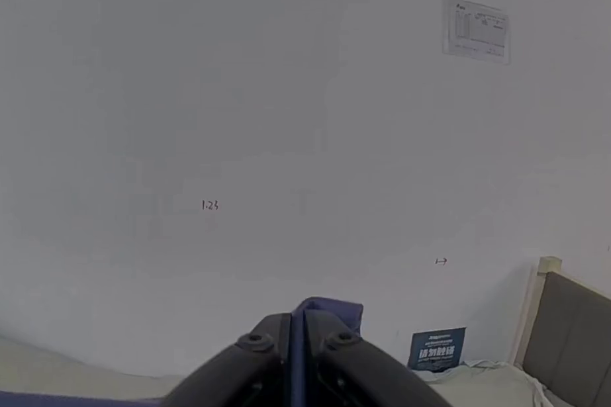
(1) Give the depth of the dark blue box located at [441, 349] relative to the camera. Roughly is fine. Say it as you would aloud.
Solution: Ninety-six centimetres
